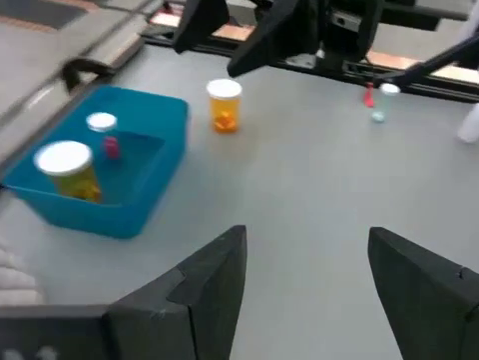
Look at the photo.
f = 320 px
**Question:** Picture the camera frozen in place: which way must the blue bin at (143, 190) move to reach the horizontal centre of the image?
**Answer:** right

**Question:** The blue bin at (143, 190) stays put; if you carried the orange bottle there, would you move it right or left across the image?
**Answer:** left

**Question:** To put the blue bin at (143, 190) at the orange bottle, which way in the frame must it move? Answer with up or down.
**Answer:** up

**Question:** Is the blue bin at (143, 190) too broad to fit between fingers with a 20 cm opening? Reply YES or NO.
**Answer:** NO

